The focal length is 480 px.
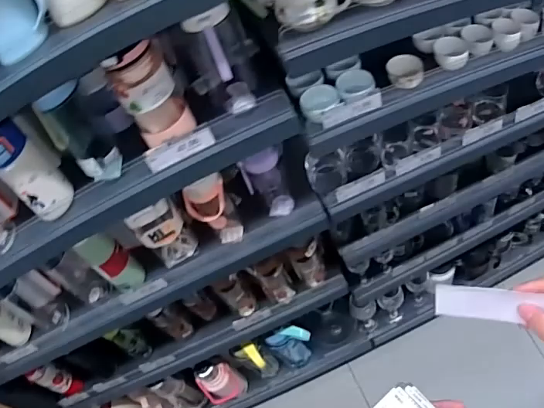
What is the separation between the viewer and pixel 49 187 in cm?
65.4

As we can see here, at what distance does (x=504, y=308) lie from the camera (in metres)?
0.348

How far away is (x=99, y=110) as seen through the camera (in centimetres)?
68.5

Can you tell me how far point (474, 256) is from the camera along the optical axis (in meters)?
1.361

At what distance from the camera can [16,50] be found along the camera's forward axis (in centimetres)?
49.2

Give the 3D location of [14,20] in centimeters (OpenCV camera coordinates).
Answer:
(-30.7, -21.0, 46.2)

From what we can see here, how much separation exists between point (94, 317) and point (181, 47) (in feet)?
1.813

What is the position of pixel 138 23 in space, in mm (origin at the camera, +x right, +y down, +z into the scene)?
(-162, -209, 512)

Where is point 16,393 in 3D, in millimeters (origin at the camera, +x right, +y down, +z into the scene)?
(-690, 475, 1039)

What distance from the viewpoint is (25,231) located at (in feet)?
2.298

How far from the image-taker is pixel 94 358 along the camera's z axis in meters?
1.096

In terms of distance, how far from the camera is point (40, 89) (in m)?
0.537

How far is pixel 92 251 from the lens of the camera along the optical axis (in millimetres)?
838
